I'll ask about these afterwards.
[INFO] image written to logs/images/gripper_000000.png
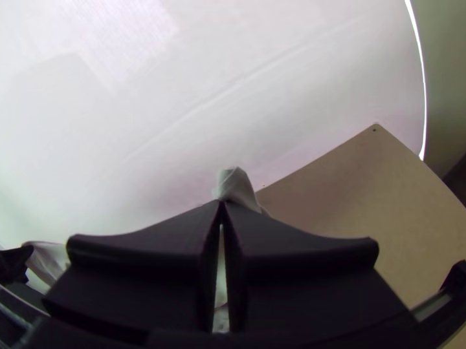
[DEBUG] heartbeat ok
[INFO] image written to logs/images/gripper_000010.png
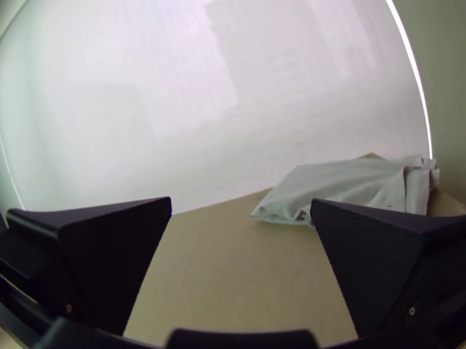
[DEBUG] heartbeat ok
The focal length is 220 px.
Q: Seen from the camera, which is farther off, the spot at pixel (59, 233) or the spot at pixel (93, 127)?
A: The spot at pixel (93, 127).
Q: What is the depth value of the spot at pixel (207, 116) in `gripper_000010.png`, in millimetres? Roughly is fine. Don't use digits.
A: Five hundred seventy-four millimetres.
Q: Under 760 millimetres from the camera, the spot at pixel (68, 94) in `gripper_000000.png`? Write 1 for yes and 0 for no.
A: 1
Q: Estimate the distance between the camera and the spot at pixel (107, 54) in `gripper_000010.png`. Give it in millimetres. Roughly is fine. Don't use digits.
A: Five hundred fifty-three millimetres.
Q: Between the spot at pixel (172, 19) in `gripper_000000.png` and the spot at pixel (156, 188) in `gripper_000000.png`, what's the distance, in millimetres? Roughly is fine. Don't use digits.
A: Three hundred sixty-seven millimetres.
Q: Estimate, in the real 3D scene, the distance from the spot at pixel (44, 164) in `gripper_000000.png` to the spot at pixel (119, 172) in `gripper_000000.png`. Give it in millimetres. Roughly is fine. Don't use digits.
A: Two hundred twenty-nine millimetres.
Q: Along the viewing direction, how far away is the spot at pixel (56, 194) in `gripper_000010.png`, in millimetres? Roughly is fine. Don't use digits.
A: Seven hundred thirty-nine millimetres.
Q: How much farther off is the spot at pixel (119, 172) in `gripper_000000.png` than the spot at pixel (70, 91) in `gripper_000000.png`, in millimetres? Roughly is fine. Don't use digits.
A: One hundred twenty-seven millimetres.
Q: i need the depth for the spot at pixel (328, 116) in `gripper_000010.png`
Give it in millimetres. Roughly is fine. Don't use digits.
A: Five hundred thirty-four millimetres.
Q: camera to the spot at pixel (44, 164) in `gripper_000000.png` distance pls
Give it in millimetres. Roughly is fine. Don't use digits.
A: Four hundred twenty-three millimetres.
